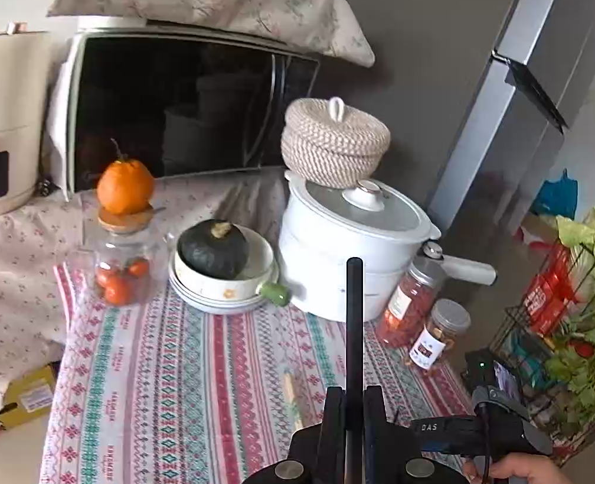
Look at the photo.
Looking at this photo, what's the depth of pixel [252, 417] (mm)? 402 millimeters, roughly.
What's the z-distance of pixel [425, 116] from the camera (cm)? It's roughly 74.5 centimeters from the lens.
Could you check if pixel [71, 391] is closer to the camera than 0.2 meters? no
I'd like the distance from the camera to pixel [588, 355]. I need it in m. It's 0.332 meters away.
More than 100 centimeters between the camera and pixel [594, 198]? yes
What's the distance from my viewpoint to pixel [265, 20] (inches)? About 21.5 inches.
